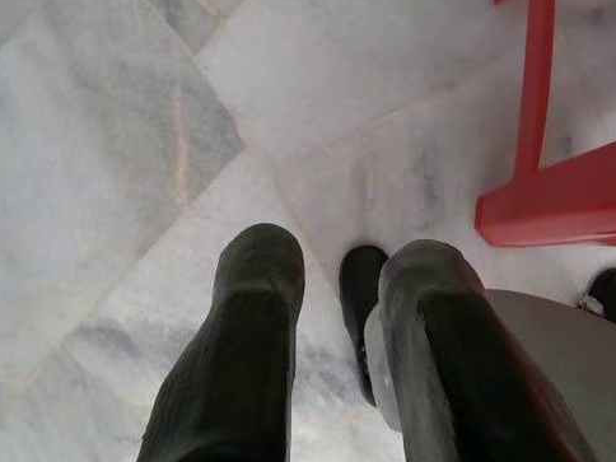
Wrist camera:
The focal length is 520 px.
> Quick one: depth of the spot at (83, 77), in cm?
65.4 cm
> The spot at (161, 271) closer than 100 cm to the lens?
yes
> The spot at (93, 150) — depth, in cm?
65.6 cm
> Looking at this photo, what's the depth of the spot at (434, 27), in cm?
62.1 cm
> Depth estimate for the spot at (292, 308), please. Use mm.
84 mm
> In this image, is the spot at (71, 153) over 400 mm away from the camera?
yes
